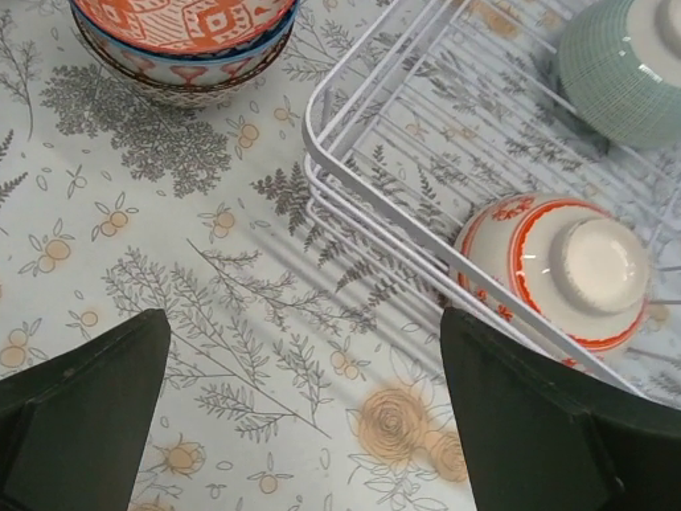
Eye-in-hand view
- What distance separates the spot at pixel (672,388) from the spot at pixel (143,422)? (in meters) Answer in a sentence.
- The spot at pixel (672,388) and the spot at pixel (143,422) are 0.349 m apart.
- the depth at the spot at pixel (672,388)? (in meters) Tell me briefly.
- The depth at the spot at pixel (672,388) is 0.349 m.
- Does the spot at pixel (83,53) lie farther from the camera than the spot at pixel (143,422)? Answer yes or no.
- Yes
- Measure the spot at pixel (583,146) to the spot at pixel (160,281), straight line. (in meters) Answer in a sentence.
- The spot at pixel (583,146) and the spot at pixel (160,281) are 0.305 m apart.
